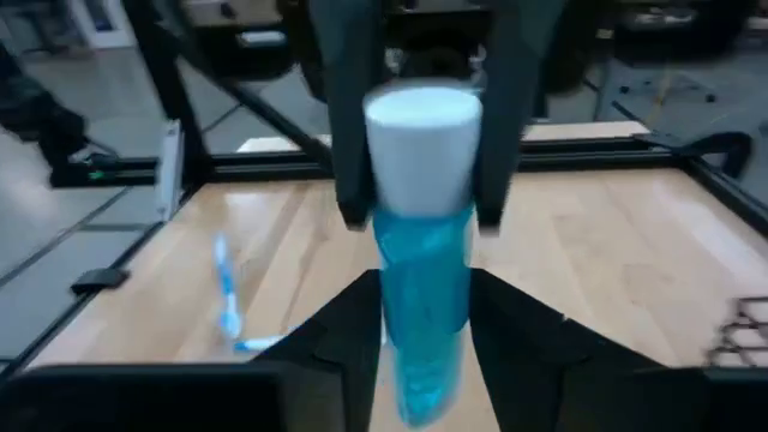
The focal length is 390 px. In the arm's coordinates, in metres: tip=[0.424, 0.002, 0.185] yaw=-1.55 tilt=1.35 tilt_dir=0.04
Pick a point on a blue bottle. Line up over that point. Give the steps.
Blue bottle: pixel (423, 241)
Spot straight below the gripper: below the picture
Offset right in the picture ≈ 0.000 m
Offset up in the picture ≈ -0.014 m (as if seen from straight overhead; perspective puts the point's pixel above the landing spot)
Picture right, in the arm's axes = (cos(yaw), sin(yaw)) = (cos(-1.55), sin(-1.55)) = (0.021, -1.000)
Picture up, in the arm's axes = (-sin(yaw), cos(yaw)) = (1.000, 0.021)
Move = offset right × picture right + offset up × picture up = 0.000 × (0.021, -1.000) + (-0.014) × (1.000, 0.021) = (-0.014, 0.000) m
New position = tip + move = (0.424, 0.002) + (-0.014, 0.000) = (0.410, 0.002) m
Distance to move = √((-0.014)² + 0.000²) = 0.014 m
Lined up already (within 0.02 m)? 0.014 < 0.02, so yes
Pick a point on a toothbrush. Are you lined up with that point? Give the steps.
Toothbrush: pixel (231, 322)
Spot straight below the gripper: below the picture
Offset right in the picture ≈ -0.155 m
Offset up in the picture ≈ 0.142 m
Picture right, in the arm's axes = (cos(yaw), sin(yaw)) = (cos(-1.55), sin(-1.55)) = (0.021, -1.000)
Picture up, in the arm's axes = (-sin(yaw), cos(yaw)) = (1.000, 0.021)
Move = offset right × picture right + offset up × picture up = -0.155 × (0.021, -1.000) + 0.142 × (1.000, 0.021) = (0.139, 0.158) m
New position = tip + move = (0.424, 0.002) + (0.139, 0.158) = (0.563, 0.160) m
Distance to move = √(0.139² + 0.158²) = 0.210 m
Lined up (within 0.02 m)? 0.210 ≥ 0.02, so no
